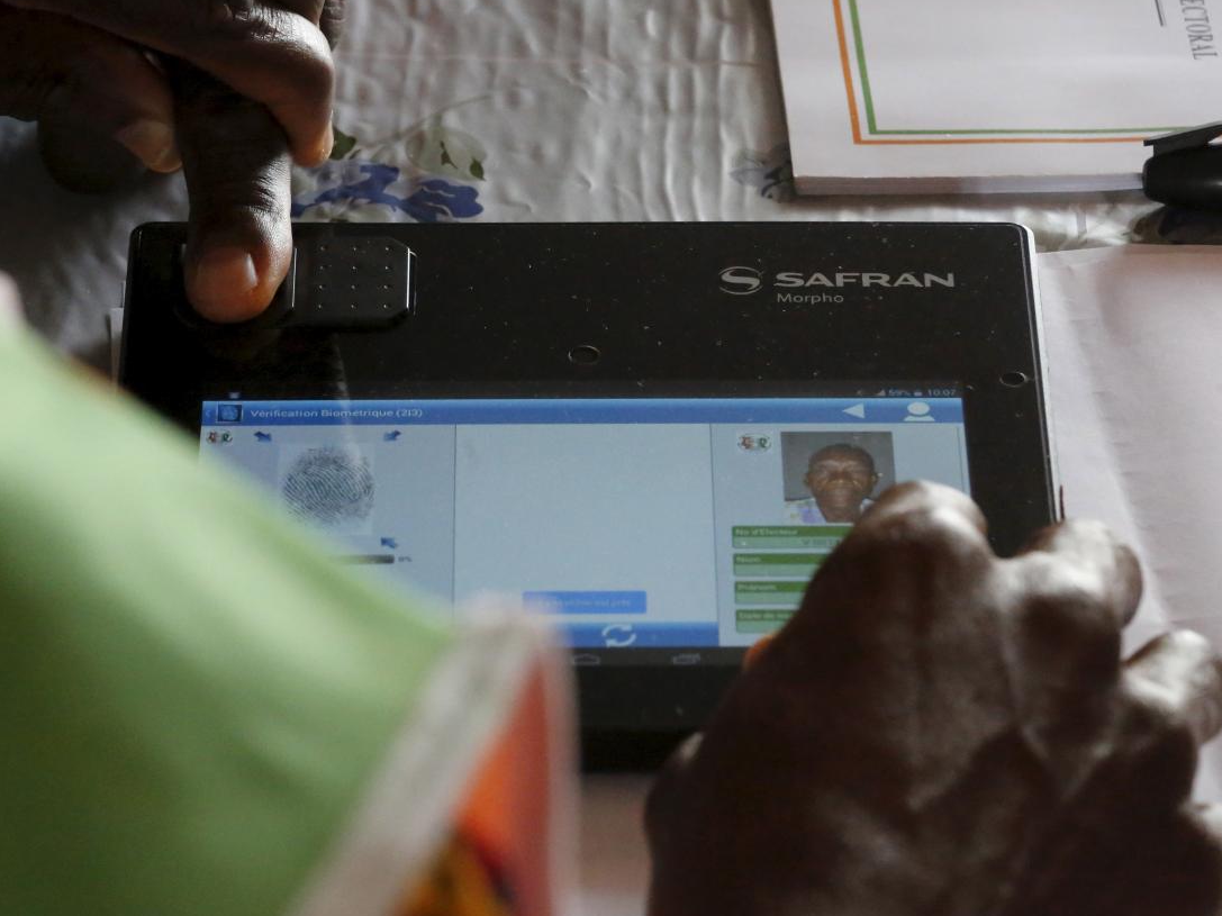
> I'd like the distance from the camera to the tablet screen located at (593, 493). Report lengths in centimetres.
51
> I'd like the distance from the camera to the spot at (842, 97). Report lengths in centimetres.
63
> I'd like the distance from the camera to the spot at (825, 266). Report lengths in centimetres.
54
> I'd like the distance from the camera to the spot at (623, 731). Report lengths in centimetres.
49
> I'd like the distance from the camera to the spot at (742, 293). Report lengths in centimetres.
54
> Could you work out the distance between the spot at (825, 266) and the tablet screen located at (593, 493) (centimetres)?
8
